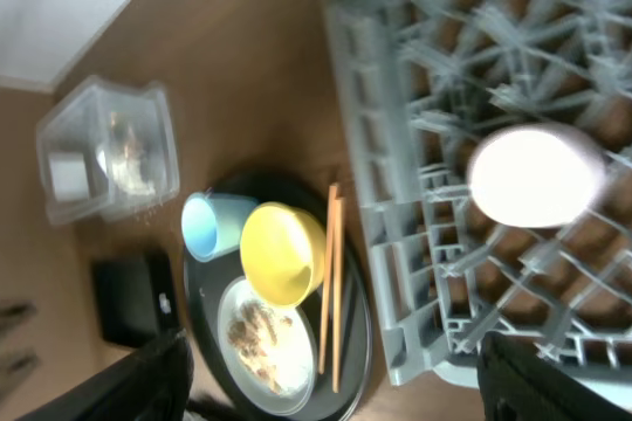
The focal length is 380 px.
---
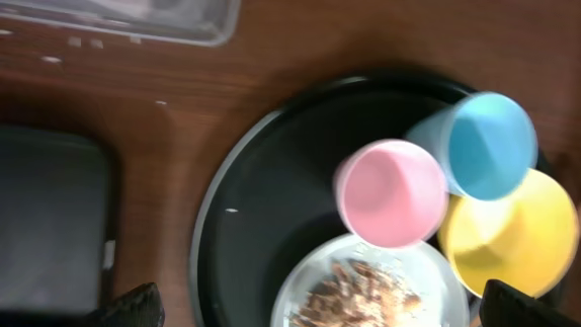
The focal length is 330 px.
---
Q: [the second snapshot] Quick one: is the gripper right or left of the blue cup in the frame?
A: Left.
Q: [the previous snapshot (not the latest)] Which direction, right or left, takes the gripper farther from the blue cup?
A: Right.
